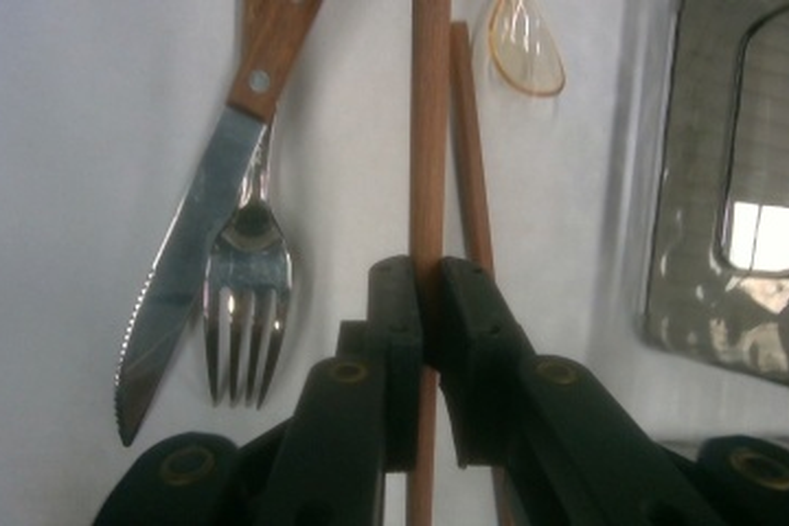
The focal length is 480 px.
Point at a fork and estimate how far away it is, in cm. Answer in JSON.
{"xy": [248, 268], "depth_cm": 13.9}
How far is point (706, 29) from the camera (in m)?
0.17
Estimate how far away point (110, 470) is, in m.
0.15
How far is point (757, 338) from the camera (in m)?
0.15
